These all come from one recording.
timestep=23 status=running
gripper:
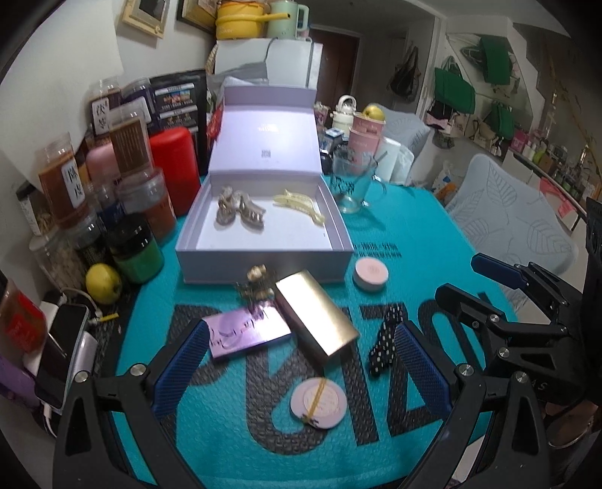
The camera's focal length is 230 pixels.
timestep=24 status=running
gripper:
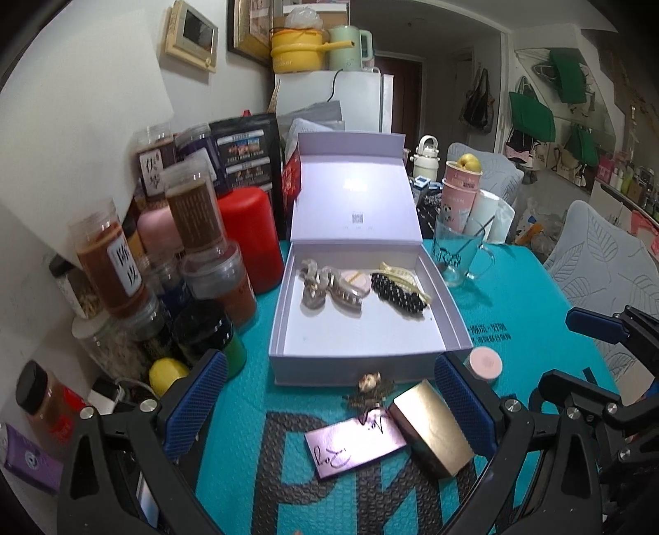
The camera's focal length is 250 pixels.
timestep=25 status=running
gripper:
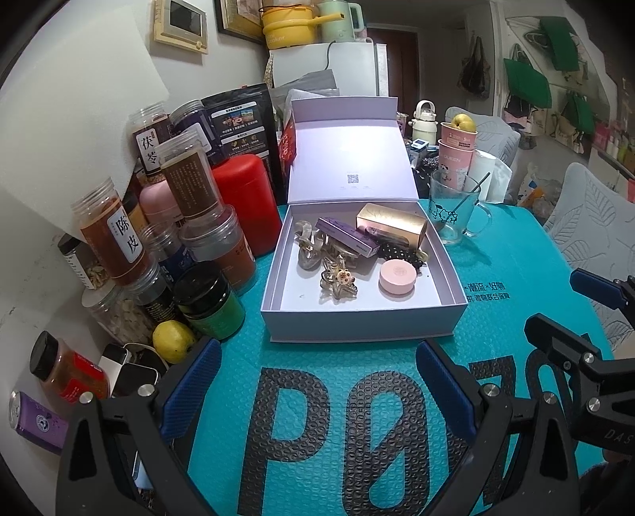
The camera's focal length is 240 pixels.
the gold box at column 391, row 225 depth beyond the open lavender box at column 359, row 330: 74 mm.
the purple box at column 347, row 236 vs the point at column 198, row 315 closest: The point at column 198, row 315.
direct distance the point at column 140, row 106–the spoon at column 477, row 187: 556 mm.
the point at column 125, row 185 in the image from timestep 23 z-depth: 257 mm.
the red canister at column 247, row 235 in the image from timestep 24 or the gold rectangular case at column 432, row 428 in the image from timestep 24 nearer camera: The gold rectangular case.
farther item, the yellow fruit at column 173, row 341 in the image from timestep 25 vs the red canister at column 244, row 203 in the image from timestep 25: The red canister.
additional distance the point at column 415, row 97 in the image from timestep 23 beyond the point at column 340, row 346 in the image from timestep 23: 1376 mm.
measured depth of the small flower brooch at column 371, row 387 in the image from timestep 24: 222 mm.
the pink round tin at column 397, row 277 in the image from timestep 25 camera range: 302 mm.
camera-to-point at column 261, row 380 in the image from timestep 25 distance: 243 mm.
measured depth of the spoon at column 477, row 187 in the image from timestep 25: 315 mm.
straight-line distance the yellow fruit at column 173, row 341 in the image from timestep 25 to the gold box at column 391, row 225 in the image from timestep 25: 320 mm.
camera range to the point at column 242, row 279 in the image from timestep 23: 290 mm.
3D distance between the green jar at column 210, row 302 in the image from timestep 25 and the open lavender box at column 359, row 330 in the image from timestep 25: 164 mm.
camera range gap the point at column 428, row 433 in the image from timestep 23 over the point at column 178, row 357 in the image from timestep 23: 87 mm.
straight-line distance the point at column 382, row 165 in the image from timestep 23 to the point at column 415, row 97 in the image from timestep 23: 1827 mm.
